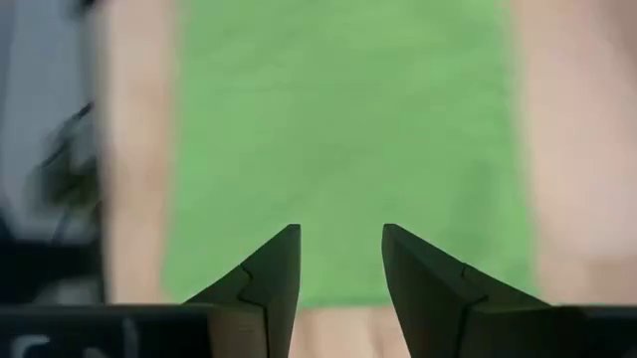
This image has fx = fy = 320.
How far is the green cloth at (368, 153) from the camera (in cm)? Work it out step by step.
Physical span ≈ 29.1 cm
Edge pixels: (177, 153), (517, 153)
Span in pixels = 517 - 177 = 340 px
Distance = focal length * physical span / span in pixels = 320 * 29.1 / 340 = 27.4 cm
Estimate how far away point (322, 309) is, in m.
0.242
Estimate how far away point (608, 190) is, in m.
0.200
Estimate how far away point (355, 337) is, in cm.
23.1
